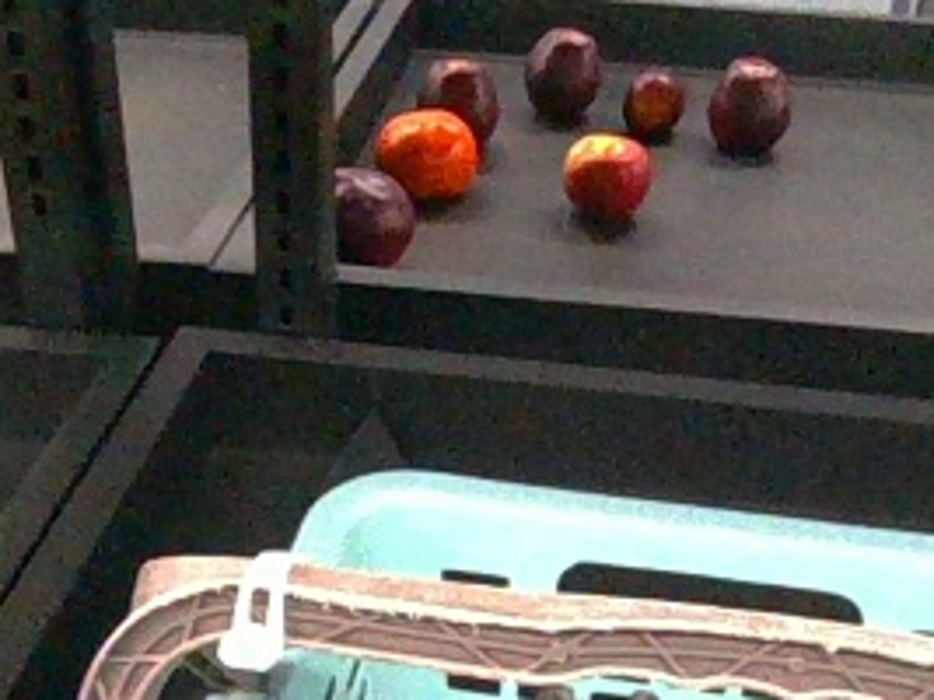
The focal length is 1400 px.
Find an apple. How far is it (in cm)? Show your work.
Location: (603, 169)
Edge pixels: (608, 134), (608, 225)
Apparent span = 225 - 134 = 91 px
True span ≈ 7.8 cm
Depth = focal length · true span / apparent span = 1400 · 7.8 / 91 = 120.0 cm
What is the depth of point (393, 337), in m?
0.943
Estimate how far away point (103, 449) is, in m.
0.777
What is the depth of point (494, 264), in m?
1.116
